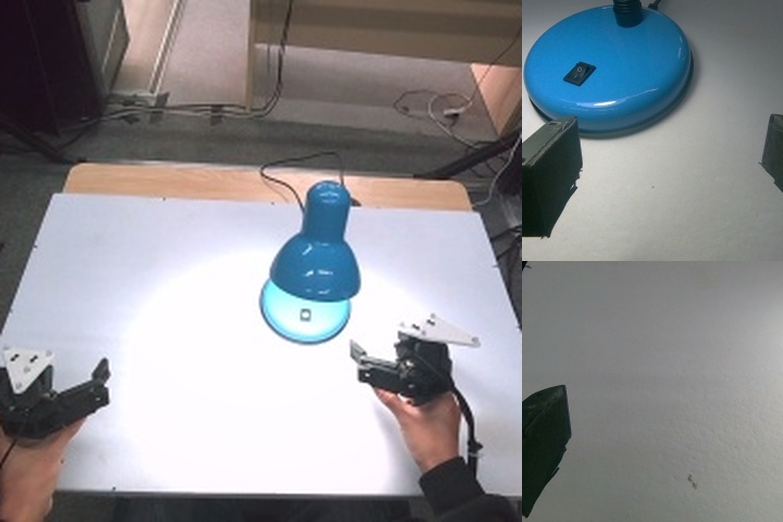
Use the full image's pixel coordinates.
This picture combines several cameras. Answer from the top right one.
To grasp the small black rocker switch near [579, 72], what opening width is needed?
2.0 centimetres
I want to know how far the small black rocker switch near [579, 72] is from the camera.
17.5 centimetres
